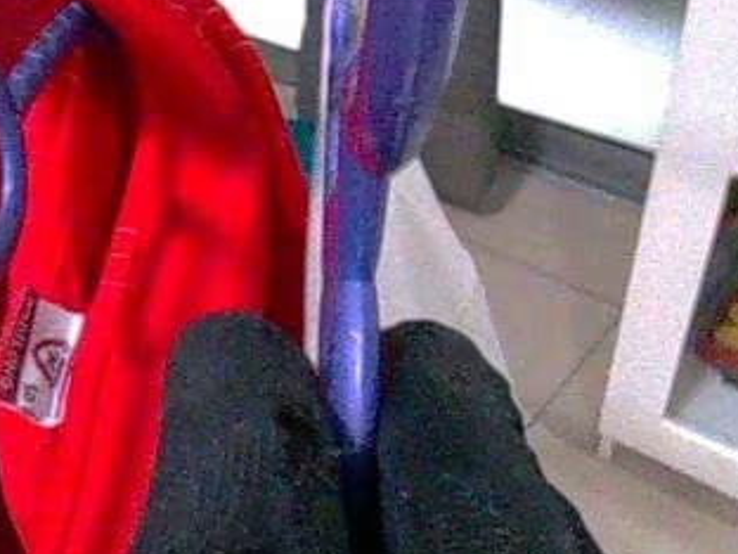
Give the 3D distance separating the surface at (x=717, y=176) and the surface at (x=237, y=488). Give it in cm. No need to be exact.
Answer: 78
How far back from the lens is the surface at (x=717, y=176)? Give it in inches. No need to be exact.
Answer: 31
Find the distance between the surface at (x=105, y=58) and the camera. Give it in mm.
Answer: 214
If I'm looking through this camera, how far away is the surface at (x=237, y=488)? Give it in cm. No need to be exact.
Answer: 7
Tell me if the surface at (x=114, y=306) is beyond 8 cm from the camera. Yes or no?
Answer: yes
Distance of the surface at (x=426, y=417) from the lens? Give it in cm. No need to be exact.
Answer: 8
